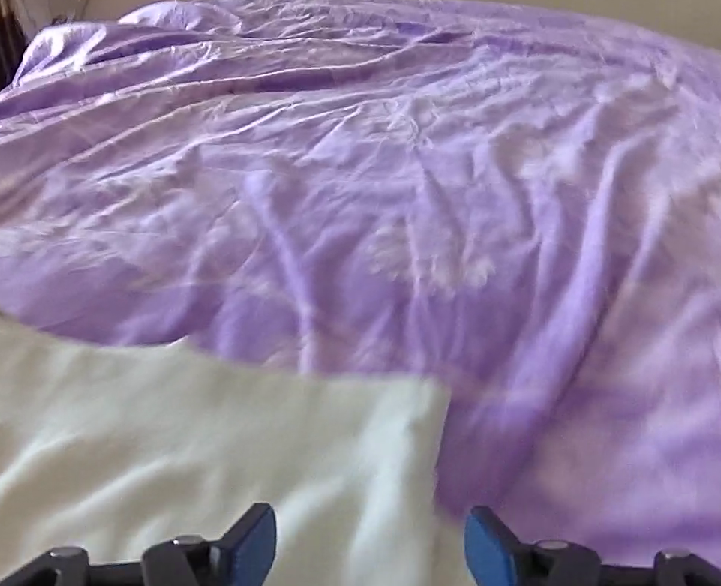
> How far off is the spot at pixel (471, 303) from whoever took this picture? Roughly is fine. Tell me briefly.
33 cm, roughly.
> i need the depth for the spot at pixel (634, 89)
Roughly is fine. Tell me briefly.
It's about 63 cm away.
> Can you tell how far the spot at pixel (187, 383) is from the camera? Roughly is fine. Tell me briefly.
Approximately 29 cm.
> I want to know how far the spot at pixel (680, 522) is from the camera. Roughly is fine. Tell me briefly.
It's 21 cm away.
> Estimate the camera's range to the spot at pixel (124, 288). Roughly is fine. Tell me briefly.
The spot at pixel (124, 288) sits about 34 cm away.
